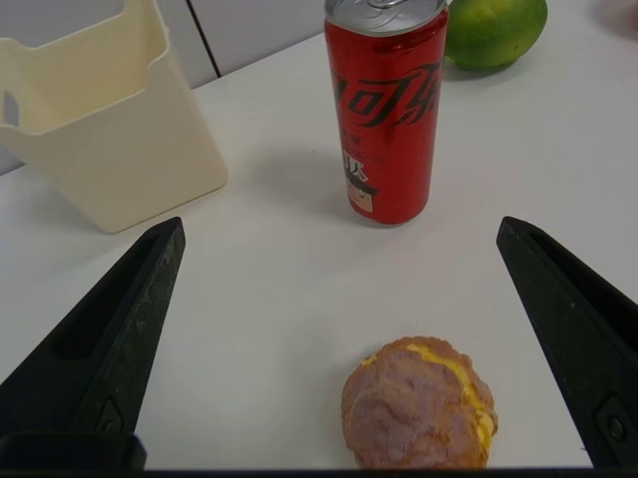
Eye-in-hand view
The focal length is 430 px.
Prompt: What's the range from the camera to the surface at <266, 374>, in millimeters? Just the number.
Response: 262

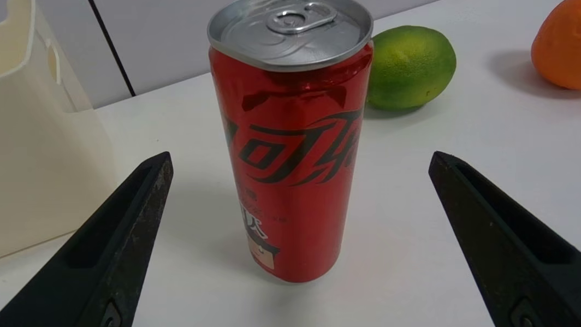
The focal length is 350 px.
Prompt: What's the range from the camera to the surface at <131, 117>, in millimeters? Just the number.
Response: 321

